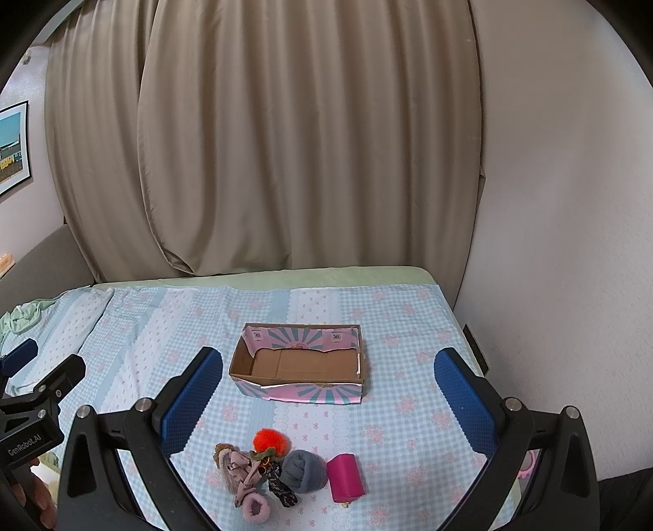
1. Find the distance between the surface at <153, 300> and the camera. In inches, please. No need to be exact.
32 inches
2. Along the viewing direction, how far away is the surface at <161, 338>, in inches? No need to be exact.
26 inches
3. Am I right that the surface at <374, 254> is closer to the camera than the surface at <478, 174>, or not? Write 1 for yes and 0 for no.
0
